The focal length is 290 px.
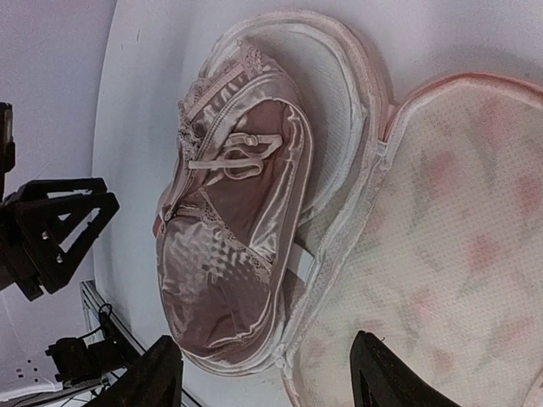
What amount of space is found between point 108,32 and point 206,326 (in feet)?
1.854

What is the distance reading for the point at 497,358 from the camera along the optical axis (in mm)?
126

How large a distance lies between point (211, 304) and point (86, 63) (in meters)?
0.512

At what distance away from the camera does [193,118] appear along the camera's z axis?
0.230m

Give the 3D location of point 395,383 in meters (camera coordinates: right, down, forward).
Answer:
(0.034, 0.047, 0.061)

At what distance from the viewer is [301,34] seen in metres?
0.165

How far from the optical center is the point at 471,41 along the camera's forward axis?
0.125 meters

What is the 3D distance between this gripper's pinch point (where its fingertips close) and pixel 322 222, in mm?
98

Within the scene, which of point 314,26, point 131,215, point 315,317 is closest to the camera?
point 314,26

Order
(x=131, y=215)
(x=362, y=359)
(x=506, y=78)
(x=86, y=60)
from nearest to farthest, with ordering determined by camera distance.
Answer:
1. (x=362, y=359)
2. (x=506, y=78)
3. (x=131, y=215)
4. (x=86, y=60)

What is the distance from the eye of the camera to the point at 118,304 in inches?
19.12

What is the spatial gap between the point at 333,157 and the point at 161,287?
20.1 centimetres

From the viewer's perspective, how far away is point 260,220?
182mm

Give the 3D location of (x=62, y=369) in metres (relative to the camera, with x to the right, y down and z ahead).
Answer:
(-0.335, 0.272, 0.347)

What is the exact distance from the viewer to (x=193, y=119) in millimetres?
230

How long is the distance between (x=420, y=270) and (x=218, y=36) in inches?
10.66

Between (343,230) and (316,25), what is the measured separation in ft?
0.427

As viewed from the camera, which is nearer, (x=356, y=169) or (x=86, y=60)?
(x=356, y=169)

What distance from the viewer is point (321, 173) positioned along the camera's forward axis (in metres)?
0.166

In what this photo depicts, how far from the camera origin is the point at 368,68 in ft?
0.475

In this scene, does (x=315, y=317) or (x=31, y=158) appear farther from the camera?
(x=31, y=158)

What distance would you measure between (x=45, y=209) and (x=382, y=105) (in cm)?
23.1

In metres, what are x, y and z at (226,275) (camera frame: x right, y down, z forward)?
(-0.033, 0.060, 0.237)

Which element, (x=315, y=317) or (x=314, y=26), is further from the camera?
(x=315, y=317)

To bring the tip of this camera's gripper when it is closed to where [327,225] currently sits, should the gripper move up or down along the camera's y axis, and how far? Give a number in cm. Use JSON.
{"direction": "up", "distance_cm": 3.8}

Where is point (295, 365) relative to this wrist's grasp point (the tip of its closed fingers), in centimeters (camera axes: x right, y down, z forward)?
(2.4, 8.3, 12.2)

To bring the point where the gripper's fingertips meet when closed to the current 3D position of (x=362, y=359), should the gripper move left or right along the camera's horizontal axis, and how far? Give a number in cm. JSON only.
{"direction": "right", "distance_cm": 3.3}
